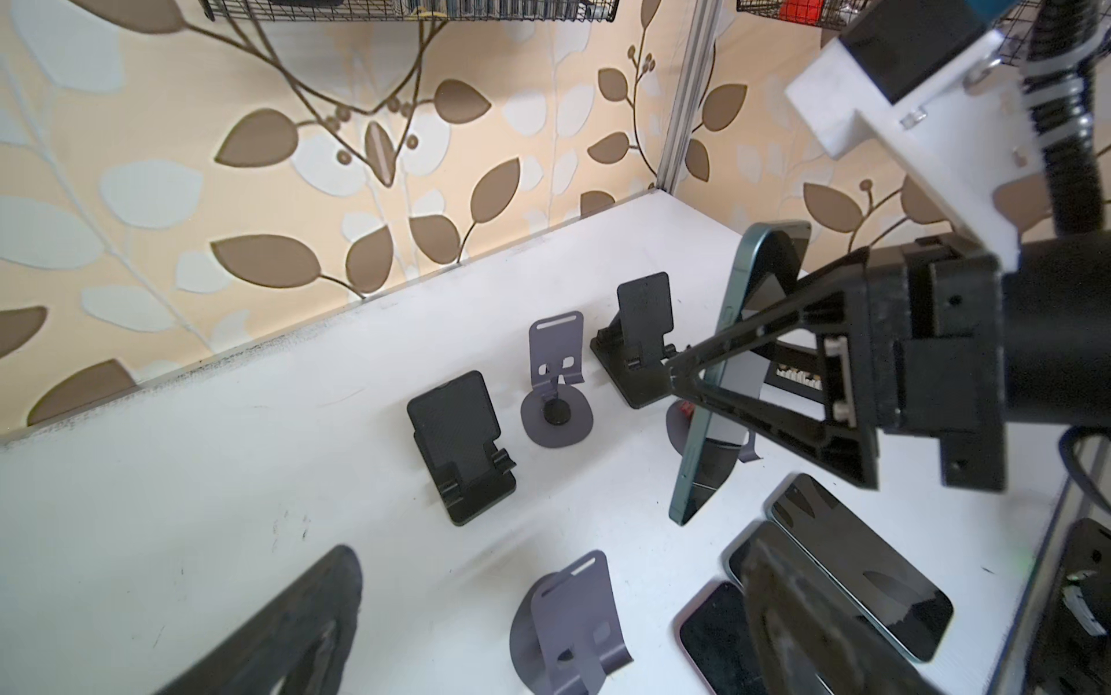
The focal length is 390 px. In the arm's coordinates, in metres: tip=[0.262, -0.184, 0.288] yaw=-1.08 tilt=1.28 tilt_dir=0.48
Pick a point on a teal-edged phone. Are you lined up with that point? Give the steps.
Teal-edged phone: at (698, 446)
Where the gripper would land if it went straight down: below the image
Offset right in the image ≈ 0.072 m
Offset up in the image ≈ 0.069 m
Image right, in the arm's axes = (cos(yaw), sin(yaw)) = (cos(-1.08), sin(-1.08)) = (0.471, -0.882)
Image up, in the arm's axes = (-sin(yaw), cos(yaw)) = (0.882, 0.471)
Move = offset right * image right + offset up * image up = 0.072 * (0.471, -0.882) + 0.069 * (0.882, 0.471) = (0.095, -0.031) m
Goal = tip + move = (0.262, -0.184) + (0.095, -0.031) = (0.357, -0.215) m
Distance to move = sqrt(0.095^2 + (-0.031)^2) = 0.100 m
Lined up (within 0.02 m)? 0.100 >= 0.02, so no
